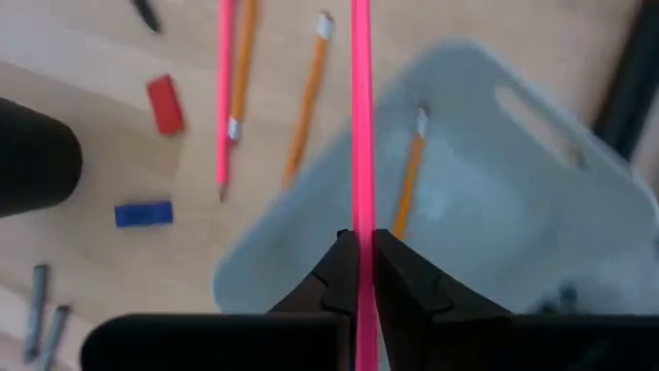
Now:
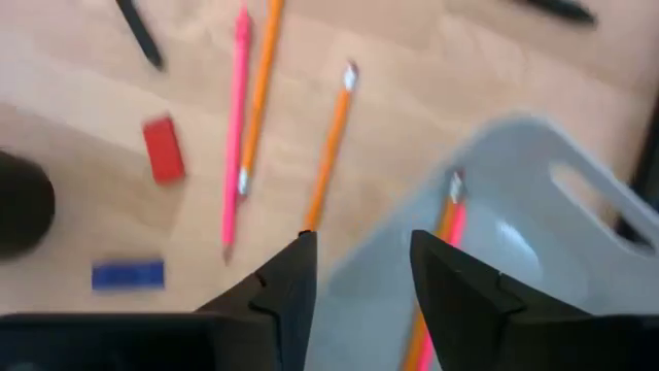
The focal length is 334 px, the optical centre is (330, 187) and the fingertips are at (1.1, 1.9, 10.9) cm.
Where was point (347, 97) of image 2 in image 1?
[323, 45]
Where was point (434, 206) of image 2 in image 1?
[402, 139]
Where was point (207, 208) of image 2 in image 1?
[204, 154]
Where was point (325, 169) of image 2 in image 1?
[306, 112]
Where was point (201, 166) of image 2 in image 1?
[196, 117]
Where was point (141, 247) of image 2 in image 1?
[153, 190]
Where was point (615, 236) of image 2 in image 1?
[557, 154]
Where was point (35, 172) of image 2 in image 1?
[68, 133]
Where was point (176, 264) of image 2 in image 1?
[181, 202]
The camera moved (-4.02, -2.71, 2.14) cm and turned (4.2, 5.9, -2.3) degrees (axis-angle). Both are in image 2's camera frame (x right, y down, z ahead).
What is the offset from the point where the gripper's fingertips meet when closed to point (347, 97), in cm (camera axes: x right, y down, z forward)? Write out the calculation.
Match in image 1: (323, 45)
Lens distortion: small
With the camera's turn undone = (323, 45) rotated by (-4.2, -5.9, 2.3) degrees = (294, 71)
Parallax in x = 294 - 347 = -53 px
Pixels from centre = 294 - 330 = -36 px
Depth = (focal length * move right - pixels from centre * move ahead) / parallax = (334 * (-4.02) - (-36) * 2.14) / (-53) = (-1342.68 - (-77.04)) / (-53) = -1265.64 / (-53) = 23.9 cm
Right of the camera = (x - centre x) * depth / focal length = (347 - 330) * 23.9 / 334 = 1.2 cm
Down from the camera = (y - centre y) * depth / focal length = (97 - 187) * 23.9 / 334 = -6.4 cm
Offset = (right, down, depth) - fingertips = (1.2, -6.4, 23.9) - (1.1, 1.9, 10.9) = (0.1, -8.3, 13.0) cm
Would the fingertips close on that exact spot? no
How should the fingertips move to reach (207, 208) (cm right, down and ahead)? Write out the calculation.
Match in image 1: (204, 154)
Lens distortion: small
With the camera's turn undone = (204, 154) rotated by (-4.2, -5.9, 2.3) degrees = (165, 172)
Parallax in x = 165 - 207 = -42 px
Pixels from centre = 165 - 330 = -165 px
Depth = (focal length * move right - pixels from centre * move ahead) / parallax = (334 * (-4.02) - (-165) * 2.14) / (-42) = (-1342.68 - (-353.1)) / (-42) = -989.58 / (-42) = 23.6 cm
Right of the camera = (x - centre x) * depth / focal length = (207 - 330) * 23.6 / 334 = -8.7 cm
Down from the camera = (y - centre y) * depth / focal length = (208 - 187) * 23.6 / 334 = 1.5 cm
Offset = (right, down, depth) - fingertips = (-8.7, 1.5, 23.6) - (1.1, 1.9, 10.9) = (-9.8, -0.4, 12.7) cm
Would the fingertips close on that exact spot? no
